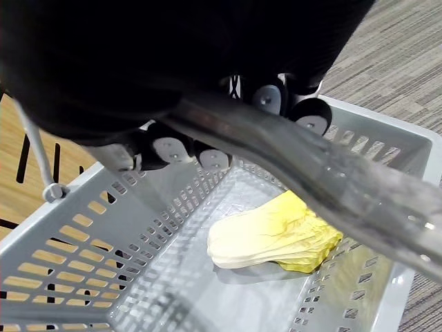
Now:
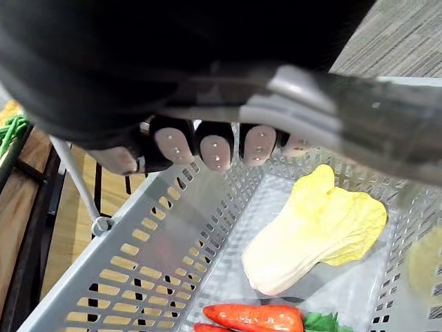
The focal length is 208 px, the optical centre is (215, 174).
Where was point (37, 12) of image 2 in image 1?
on the gripper
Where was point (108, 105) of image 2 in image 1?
on the gripper
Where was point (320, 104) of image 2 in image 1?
moved
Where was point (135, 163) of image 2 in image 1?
on the gripper
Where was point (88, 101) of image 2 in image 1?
on the gripper
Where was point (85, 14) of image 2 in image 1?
on the gripper
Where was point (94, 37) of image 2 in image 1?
on the gripper
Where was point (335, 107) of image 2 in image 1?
moved
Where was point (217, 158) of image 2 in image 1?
moved
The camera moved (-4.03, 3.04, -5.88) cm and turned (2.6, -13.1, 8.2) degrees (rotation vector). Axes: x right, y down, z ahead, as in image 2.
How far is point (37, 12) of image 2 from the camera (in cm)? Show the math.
Match in image 1: it moves with the camera, so can't triangulate
Depth ~ 3.9 cm
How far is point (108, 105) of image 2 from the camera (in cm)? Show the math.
Match in image 1: it moves with the camera, so can't triangulate
Depth ~ 5.7 cm
